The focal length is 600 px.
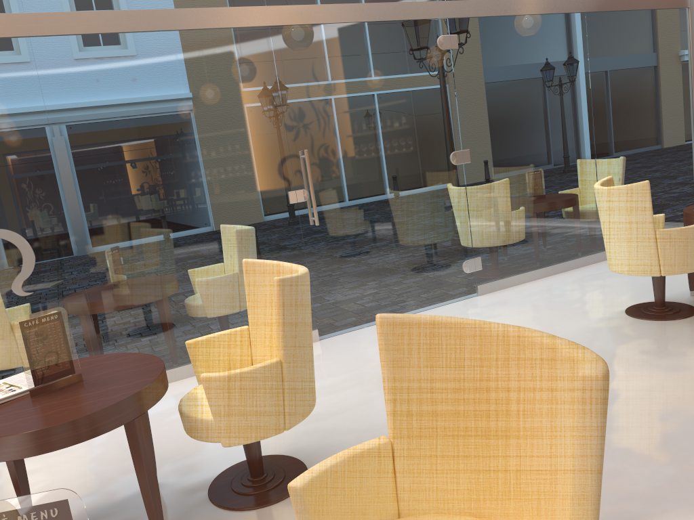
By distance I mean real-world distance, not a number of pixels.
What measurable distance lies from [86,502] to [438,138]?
3.87 m

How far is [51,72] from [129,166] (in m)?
0.75

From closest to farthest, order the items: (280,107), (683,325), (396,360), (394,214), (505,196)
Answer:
(396,360) < (683,325) < (280,107) < (394,214) < (505,196)

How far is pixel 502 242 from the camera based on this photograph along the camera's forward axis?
5.70m

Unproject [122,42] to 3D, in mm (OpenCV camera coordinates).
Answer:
(-1537, -1491, 4113)

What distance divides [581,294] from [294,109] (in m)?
2.90

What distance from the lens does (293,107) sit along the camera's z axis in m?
4.69

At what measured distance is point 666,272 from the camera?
4.09 metres

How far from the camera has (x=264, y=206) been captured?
15.3ft

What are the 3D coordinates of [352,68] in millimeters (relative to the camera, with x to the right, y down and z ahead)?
(47, -1551, 4868)

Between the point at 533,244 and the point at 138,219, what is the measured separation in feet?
12.1

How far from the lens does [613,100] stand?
6156 millimetres

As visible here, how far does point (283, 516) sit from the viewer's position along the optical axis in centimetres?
255

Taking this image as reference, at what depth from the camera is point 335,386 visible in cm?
391

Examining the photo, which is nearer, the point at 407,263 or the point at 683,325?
the point at 683,325

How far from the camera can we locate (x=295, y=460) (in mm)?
2997

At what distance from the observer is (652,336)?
3.98 metres

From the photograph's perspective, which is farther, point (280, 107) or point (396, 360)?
point (280, 107)

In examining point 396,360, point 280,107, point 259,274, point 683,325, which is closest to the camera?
point 396,360

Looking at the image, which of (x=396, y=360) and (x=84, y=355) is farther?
(x=84, y=355)

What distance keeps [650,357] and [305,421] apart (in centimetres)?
212

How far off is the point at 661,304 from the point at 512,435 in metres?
3.48

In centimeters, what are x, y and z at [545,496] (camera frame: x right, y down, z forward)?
(47, 56, 142)
